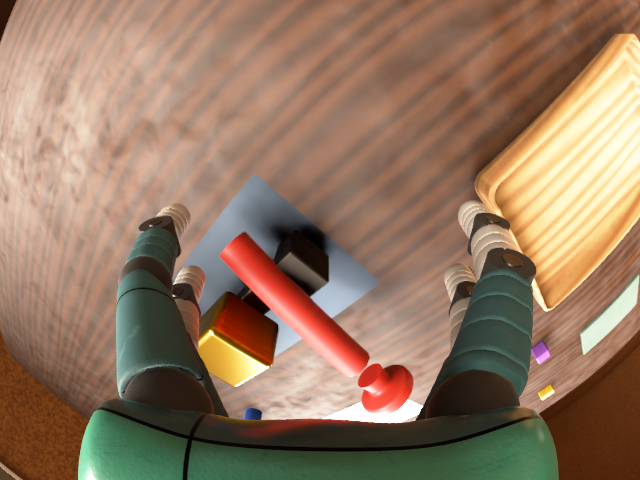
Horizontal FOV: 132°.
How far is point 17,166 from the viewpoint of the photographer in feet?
0.507

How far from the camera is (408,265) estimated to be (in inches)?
7.77

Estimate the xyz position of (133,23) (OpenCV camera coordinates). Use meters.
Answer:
(-0.122, -0.142, 0.114)

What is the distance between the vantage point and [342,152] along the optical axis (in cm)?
16.0

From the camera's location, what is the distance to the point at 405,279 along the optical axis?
0.203m

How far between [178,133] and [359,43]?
123 mm

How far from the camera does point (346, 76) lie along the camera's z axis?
138 millimetres

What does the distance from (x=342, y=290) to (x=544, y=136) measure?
0.179 meters

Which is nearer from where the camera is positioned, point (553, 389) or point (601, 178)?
point (601, 178)

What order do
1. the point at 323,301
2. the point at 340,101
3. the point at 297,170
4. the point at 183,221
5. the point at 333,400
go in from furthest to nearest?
the point at 333,400, the point at 323,301, the point at 297,170, the point at 340,101, the point at 183,221

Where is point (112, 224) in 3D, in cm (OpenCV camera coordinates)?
(-17.1, -1.3, 18.5)

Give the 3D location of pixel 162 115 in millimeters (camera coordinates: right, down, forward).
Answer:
(-101, -80, 147)

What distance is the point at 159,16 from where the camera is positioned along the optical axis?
0.114m

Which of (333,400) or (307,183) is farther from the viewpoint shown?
(333,400)

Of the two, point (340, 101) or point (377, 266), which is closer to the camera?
point (340, 101)

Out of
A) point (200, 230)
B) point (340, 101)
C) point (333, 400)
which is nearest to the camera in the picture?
point (340, 101)

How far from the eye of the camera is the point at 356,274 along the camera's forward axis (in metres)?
0.202

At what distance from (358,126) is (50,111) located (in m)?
0.250

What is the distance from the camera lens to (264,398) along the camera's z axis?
29.5 cm

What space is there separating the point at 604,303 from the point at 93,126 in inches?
22.91

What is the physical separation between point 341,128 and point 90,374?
1.745 feet

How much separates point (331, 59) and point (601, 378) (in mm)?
4663

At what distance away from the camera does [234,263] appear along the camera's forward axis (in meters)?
0.155
